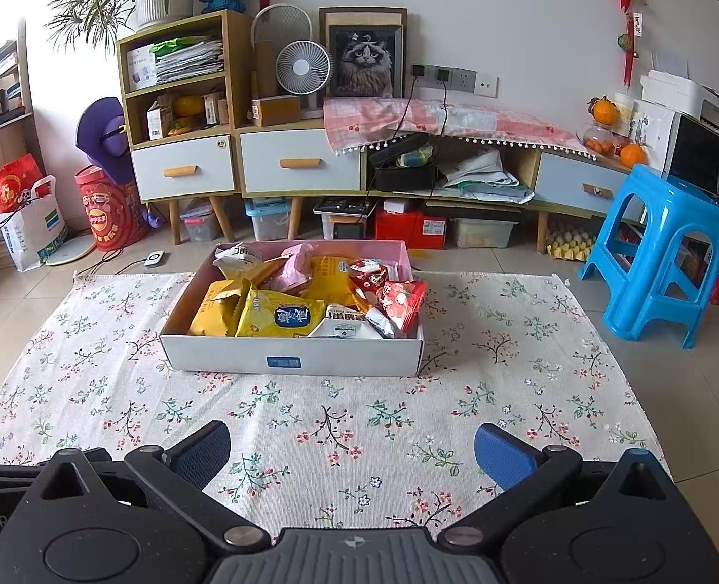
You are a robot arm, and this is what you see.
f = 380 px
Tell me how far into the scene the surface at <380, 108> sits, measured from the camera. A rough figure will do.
Maybe 103 centimeters.
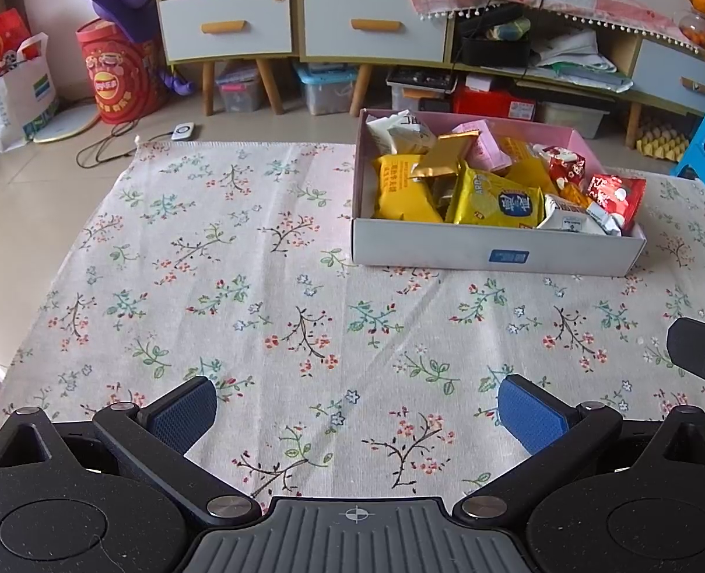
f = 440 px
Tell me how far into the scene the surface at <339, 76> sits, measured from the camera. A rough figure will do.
Maybe 110 centimeters.
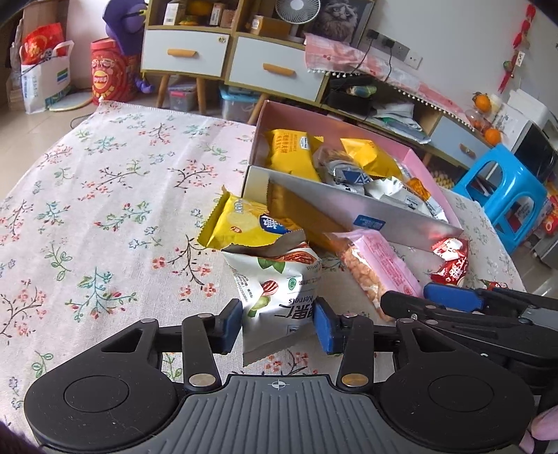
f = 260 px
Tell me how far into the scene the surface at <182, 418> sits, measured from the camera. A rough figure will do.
Maybe 4 centimeters.
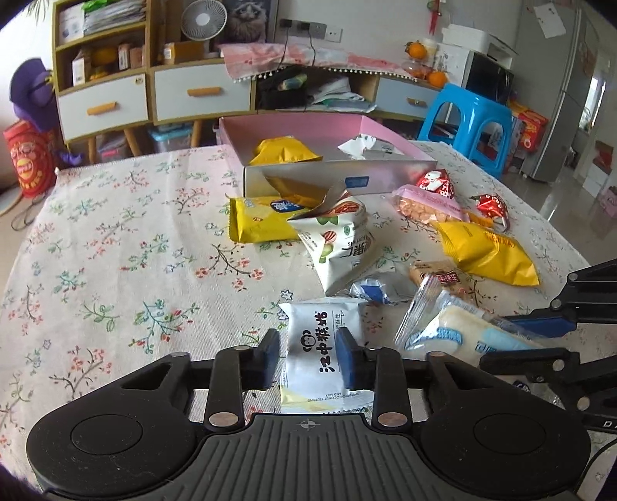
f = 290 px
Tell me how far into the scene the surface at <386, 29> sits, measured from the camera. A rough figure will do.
Maybe 107 centimeters.
